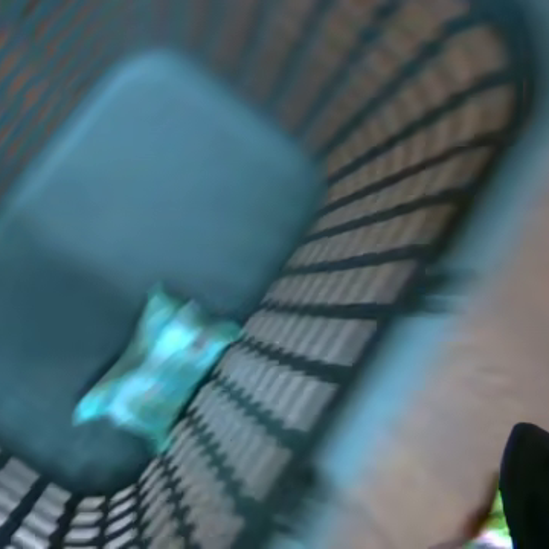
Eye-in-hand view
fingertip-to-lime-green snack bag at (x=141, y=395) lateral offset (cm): 7.2 to the left
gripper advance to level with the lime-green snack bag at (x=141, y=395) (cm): 24.0
